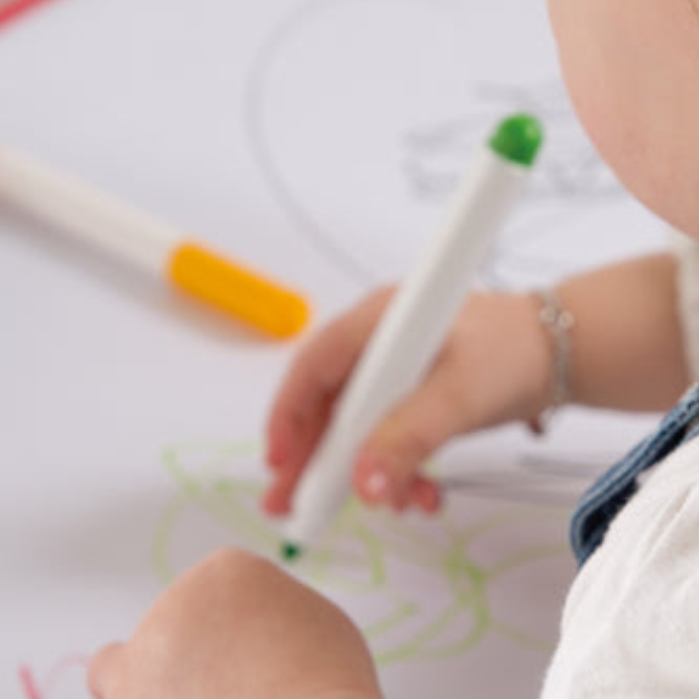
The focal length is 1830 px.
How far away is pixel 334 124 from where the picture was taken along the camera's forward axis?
758mm

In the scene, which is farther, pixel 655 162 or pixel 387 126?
pixel 387 126

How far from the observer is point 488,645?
0.54m

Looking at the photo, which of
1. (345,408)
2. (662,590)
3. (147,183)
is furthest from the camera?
(147,183)

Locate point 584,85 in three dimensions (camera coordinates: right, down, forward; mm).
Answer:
(56, -63, 438)

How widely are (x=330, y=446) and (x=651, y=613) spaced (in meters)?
0.23

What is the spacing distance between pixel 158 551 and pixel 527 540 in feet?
0.39

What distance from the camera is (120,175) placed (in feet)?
2.41

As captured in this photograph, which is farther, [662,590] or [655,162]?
[655,162]

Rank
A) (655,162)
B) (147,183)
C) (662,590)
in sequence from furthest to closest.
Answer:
(147,183) → (655,162) → (662,590)

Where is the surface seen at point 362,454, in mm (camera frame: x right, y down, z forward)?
(4, 33, 581)

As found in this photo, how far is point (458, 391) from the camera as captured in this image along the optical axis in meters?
0.60

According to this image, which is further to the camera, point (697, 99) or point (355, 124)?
point (355, 124)

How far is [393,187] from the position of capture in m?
0.73

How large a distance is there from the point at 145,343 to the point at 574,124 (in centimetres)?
22

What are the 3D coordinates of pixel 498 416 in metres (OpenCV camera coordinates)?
(0.05, 0.02, 0.61)

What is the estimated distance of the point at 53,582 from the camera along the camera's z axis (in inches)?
22.0

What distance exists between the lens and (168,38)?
808mm

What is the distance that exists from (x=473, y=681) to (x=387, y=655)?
27 mm

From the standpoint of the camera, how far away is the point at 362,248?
2.29ft

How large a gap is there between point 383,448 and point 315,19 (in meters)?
0.29

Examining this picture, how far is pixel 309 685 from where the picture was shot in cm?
46

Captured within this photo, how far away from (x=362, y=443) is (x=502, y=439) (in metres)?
0.07
